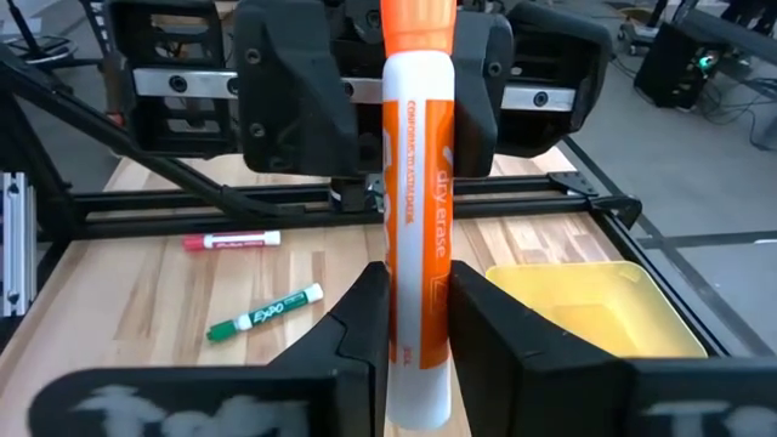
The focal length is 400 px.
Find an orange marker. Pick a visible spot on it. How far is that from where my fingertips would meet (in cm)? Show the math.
Where the fingertips would meet: pixel (424, 282), depth ≈ 10.9 cm
Orange marker: pixel (417, 182), depth ≈ 9.4 cm
Forward = object depth - fingertip depth = 9.4 - 10.9 = -1.5 cm
Right of the fingertips ≈ -0.3 cm
Down from the fingertips ≈ -2.6 cm
Distance = √(forward² + right² + down²) = √((-1.5)² + (-0.3)² + (-2.6)²) = 3.0 cm
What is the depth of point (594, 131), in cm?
261.6
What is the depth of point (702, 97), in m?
2.979
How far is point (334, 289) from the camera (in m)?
0.471
